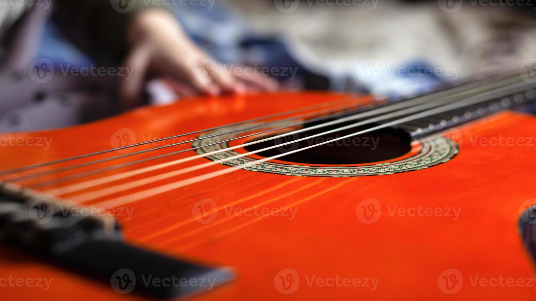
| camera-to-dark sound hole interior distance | 34.4 cm |
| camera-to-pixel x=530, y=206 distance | 28.2 cm |
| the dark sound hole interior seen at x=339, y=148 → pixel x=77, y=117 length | 23.3 cm |
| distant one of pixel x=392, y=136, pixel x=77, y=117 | pixel x=77, y=117 |
